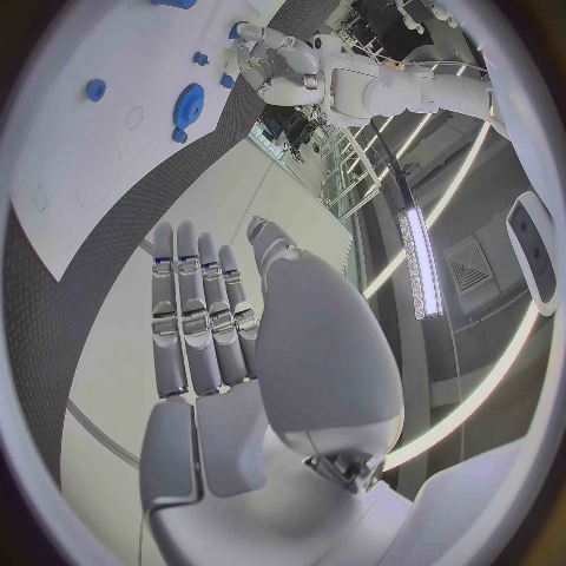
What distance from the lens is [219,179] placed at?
113.2 cm

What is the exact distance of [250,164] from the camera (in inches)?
47.18

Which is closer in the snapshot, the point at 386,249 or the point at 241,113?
the point at 241,113

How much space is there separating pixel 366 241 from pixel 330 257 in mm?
1962

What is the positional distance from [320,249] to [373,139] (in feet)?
13.271

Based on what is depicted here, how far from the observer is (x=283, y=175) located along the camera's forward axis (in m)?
1.274

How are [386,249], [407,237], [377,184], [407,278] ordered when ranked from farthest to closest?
[386,249], [407,278], [377,184], [407,237]

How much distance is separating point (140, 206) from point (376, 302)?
291.1 cm

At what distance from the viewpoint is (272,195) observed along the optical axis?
1.327m

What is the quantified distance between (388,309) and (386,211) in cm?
155.2

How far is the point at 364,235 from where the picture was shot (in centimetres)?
289.6

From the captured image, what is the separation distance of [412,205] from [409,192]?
4.8 cm

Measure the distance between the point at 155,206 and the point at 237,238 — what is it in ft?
3.598

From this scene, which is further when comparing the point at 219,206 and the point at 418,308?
the point at 219,206

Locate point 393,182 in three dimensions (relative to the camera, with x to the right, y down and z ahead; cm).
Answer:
(239.1, -168.1, 254.0)

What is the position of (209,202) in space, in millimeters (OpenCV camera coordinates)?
(-546, -524, 1155)

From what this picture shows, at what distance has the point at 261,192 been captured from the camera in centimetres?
132.8

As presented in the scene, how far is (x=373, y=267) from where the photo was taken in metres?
2.588

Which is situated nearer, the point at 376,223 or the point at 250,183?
the point at 250,183

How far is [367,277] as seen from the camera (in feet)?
8.651

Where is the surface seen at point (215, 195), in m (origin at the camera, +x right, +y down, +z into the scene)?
(-0.504, -0.575, 1.166)

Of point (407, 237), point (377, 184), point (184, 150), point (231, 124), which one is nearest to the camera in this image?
point (184, 150)

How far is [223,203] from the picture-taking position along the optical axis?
124.4cm
